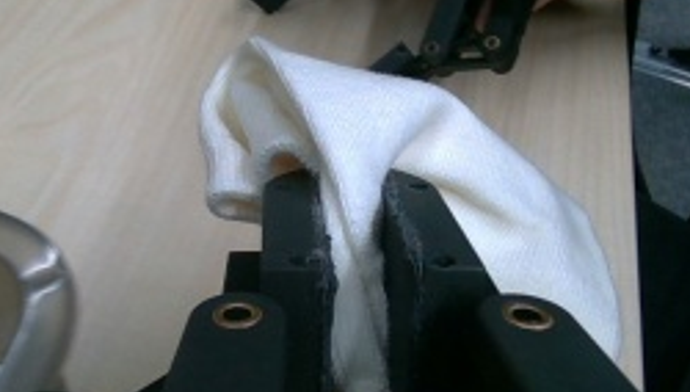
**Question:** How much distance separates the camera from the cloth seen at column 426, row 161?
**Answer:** It's about 3.9 in away.

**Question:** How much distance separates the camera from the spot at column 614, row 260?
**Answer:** It's about 9.9 in away.

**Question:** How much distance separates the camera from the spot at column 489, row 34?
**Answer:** It's about 8.9 in away.

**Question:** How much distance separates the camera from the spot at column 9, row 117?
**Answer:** It's about 9.0 in away.

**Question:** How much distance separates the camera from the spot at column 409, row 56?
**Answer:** It's about 9.2 in away.

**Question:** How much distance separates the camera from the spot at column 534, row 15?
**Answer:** It's about 12.9 in away.

